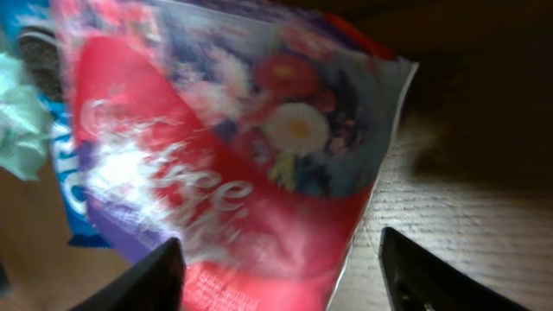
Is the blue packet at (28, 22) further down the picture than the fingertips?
No.
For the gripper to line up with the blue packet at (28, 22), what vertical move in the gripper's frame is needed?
In the eye-in-hand camera, the up/down gap between the gripper's aim and the blue packet at (28, 22) is 7.3 centimetres up.
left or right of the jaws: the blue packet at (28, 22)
Compared with the jaws, the blue packet at (28, 22) is off to the left.
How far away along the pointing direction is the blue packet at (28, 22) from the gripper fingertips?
The along-axis distance from the fingertips to the blue packet at (28, 22) works out to 10.0 centimetres.
